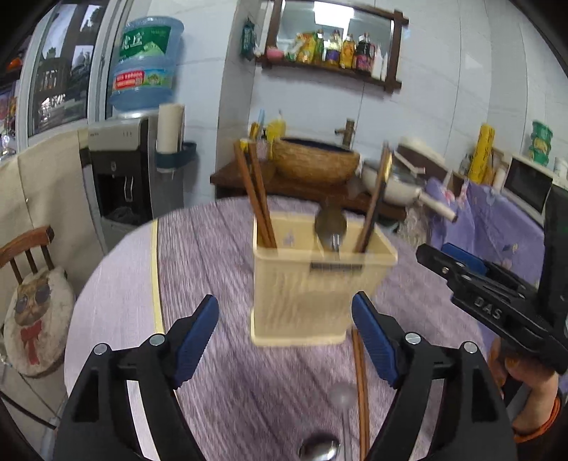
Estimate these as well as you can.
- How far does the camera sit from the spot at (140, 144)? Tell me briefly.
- The camera is 526 millimetres from the spot at (140, 144).
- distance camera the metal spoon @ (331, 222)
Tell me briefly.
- Roughly 230 millimetres.
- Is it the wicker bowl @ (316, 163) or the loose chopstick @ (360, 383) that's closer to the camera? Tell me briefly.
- The loose chopstick is in front.
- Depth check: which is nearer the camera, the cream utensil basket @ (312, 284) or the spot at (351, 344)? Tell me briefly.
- The cream utensil basket @ (312, 284) is the nearer one.
